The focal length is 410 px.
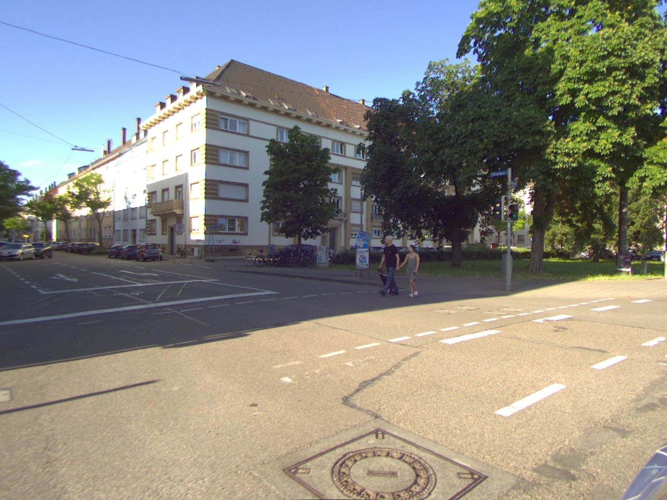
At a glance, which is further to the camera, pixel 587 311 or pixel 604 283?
pixel 604 283

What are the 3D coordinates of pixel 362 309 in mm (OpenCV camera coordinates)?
(653, 1303, 9452)

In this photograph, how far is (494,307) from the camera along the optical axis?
10018mm

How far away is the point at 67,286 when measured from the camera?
48.9 feet

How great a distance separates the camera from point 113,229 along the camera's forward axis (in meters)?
60.5

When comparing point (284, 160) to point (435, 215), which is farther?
point (284, 160)

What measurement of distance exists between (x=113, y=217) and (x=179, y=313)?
58753mm

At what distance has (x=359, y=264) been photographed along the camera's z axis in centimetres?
1861

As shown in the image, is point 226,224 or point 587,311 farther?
point 226,224

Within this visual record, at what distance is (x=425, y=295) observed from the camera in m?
12.3

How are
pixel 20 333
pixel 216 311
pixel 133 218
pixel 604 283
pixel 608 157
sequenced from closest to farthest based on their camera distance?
1. pixel 20 333
2. pixel 216 311
3. pixel 604 283
4. pixel 608 157
5. pixel 133 218

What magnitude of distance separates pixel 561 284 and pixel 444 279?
13.6ft

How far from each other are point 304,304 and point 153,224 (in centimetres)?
4389

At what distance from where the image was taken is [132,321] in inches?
329

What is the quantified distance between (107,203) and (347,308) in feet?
177

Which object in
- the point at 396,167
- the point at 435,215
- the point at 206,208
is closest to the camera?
the point at 396,167

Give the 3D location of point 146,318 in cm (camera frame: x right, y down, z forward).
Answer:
(-389, 138, 866)

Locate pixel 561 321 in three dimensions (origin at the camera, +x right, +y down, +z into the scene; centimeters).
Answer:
(444, 135, 802)

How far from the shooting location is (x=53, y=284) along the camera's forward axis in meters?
15.7

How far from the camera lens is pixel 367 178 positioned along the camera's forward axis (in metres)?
26.9

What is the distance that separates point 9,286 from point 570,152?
2132cm

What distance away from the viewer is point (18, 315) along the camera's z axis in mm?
9412

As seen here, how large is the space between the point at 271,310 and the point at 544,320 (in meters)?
5.69
